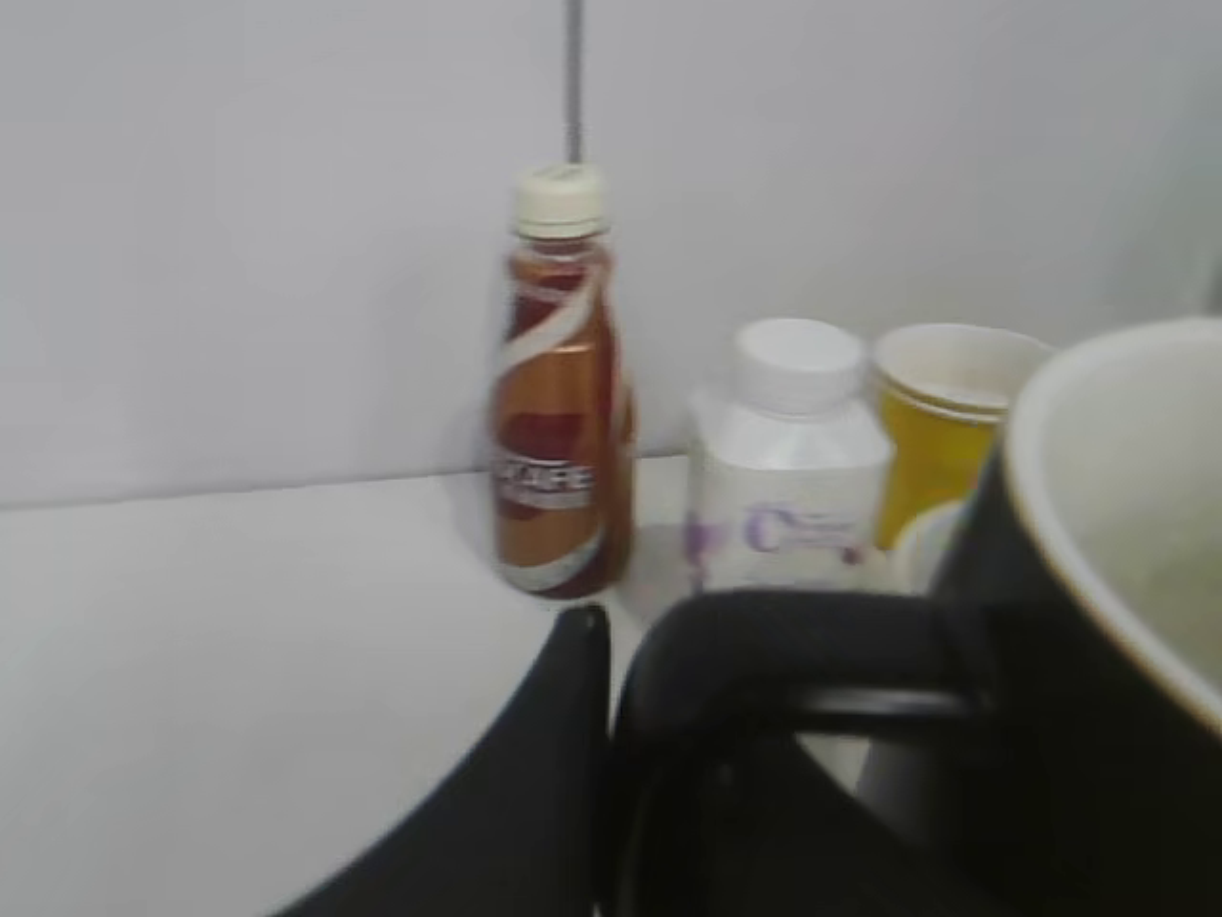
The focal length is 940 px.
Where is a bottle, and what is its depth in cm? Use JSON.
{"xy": [562, 400], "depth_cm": 32.9}
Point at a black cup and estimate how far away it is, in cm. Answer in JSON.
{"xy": [1058, 660], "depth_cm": 7.2}
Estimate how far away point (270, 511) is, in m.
0.418
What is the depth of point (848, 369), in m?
0.284
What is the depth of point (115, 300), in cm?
37.9
